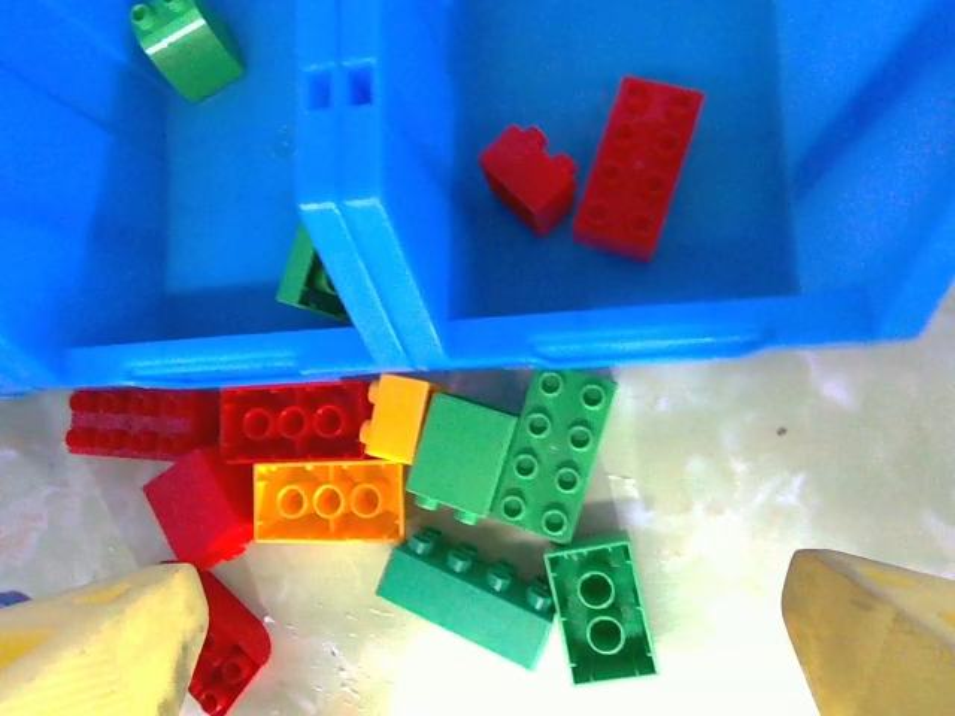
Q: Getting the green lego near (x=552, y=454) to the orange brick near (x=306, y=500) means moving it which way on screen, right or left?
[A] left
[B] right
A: [A]
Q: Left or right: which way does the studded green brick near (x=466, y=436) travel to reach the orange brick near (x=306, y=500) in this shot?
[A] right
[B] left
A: [B]
